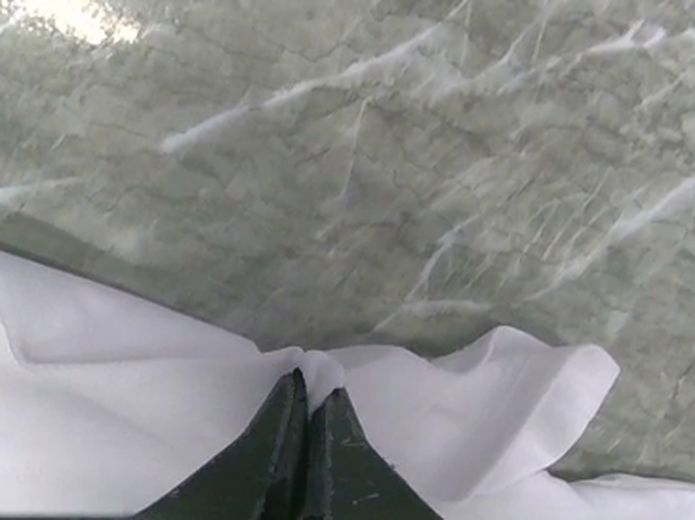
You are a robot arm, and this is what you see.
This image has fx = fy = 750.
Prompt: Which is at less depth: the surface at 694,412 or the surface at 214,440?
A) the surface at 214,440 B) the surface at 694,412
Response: A

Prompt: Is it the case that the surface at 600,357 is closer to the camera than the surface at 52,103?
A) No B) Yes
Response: A

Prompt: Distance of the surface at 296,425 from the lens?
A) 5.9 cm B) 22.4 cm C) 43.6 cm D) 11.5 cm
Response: D

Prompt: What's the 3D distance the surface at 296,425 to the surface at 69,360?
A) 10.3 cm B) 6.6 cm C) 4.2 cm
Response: A

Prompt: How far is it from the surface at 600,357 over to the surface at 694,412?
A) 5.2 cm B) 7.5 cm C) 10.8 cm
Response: A

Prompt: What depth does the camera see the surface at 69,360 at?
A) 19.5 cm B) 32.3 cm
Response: A

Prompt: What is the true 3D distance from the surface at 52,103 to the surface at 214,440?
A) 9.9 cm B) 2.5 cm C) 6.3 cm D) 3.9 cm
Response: A

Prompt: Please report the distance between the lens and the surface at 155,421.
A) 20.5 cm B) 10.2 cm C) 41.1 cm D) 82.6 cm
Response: A

